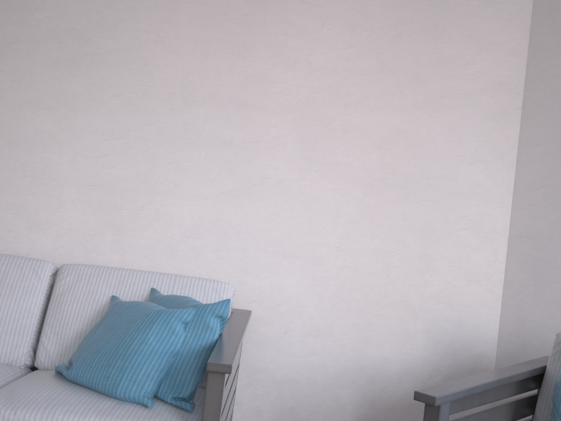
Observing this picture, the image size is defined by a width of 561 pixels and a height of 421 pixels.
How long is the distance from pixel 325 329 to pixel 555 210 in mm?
1014

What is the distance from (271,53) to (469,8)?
836 mm

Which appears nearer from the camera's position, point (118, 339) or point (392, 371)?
point (118, 339)

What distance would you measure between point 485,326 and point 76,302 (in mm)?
1581

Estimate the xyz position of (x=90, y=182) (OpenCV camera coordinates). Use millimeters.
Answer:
(-761, -112, 2740)

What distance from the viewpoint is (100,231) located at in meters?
2.73

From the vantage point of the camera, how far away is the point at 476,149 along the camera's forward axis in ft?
8.92

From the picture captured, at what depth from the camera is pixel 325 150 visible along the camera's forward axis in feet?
8.95

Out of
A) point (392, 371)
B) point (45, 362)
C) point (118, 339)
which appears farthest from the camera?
point (392, 371)

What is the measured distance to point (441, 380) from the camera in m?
2.69

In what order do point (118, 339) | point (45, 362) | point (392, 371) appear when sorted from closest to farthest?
point (118, 339), point (45, 362), point (392, 371)

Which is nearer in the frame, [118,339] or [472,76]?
[118,339]

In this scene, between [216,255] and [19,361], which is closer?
[19,361]

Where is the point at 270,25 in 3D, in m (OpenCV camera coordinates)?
(-0.04, -0.75, 2.75)

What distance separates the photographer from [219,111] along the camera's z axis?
2739mm

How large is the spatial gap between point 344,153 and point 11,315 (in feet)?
4.54

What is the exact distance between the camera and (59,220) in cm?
274

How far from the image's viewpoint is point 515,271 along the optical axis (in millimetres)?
2669

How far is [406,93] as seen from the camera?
8.95 feet

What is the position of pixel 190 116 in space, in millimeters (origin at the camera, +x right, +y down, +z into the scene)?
(-361, -381, 2741)

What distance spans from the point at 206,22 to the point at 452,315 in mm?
1546

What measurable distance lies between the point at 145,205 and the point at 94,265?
0.32m

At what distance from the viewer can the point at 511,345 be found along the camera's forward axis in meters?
2.65
